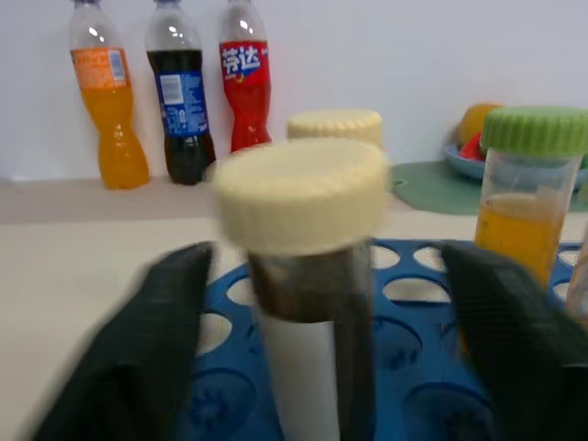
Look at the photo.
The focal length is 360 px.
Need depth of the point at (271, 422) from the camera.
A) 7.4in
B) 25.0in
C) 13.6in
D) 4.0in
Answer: D)
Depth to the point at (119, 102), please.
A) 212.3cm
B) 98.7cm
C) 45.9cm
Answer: C)
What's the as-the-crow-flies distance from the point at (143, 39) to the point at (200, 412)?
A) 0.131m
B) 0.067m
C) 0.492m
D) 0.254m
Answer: C)
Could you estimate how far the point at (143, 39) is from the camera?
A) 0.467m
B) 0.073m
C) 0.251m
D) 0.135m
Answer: A)
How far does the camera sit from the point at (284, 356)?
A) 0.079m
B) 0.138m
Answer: A)
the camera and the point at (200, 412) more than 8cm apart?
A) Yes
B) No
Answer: A)
